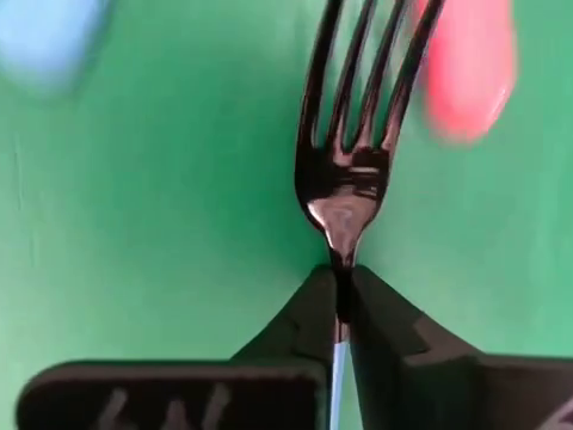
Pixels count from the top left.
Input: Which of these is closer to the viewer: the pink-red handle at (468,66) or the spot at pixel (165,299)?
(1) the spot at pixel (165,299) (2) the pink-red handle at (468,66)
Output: 2
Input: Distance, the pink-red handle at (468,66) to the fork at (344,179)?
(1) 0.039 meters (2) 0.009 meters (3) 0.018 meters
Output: 1
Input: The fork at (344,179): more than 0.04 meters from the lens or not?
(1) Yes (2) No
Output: 1
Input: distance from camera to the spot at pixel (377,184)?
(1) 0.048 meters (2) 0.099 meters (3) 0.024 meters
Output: 2
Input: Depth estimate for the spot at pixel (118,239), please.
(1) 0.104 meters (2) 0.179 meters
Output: 1
